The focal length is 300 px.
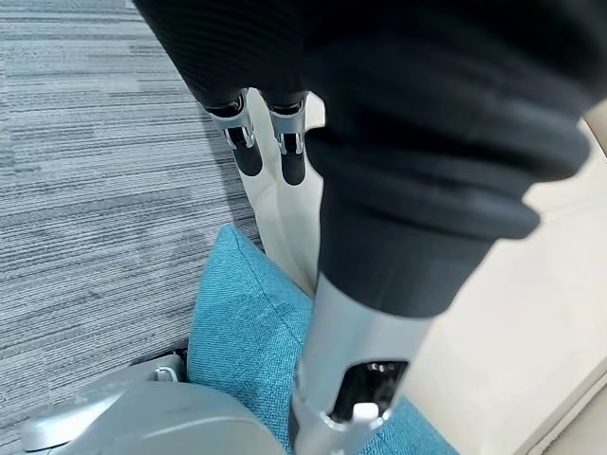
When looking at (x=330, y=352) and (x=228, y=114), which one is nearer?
(x=330, y=352)

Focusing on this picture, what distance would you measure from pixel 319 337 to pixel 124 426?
113 millimetres

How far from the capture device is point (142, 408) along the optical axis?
0.15 meters

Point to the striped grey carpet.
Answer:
[86, 170]

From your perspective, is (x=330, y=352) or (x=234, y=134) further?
(x=234, y=134)

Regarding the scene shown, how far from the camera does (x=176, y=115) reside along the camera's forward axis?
29.28 inches

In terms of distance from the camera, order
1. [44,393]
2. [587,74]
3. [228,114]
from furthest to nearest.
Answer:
1. [44,393]
2. [228,114]
3. [587,74]

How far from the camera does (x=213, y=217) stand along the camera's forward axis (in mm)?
698

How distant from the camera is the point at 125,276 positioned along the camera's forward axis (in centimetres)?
61.4

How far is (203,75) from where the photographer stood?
0.09 meters

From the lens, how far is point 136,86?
28.73 inches

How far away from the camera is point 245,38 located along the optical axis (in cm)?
6.7

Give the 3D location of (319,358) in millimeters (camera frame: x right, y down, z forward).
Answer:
(2, 25, 65)

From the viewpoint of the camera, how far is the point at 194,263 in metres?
0.66

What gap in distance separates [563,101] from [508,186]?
0.044ft

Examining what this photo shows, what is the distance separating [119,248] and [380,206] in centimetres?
70.5

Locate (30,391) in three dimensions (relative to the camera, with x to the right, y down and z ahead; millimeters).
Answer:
(-495, 262, 522)

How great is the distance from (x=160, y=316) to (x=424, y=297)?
662mm
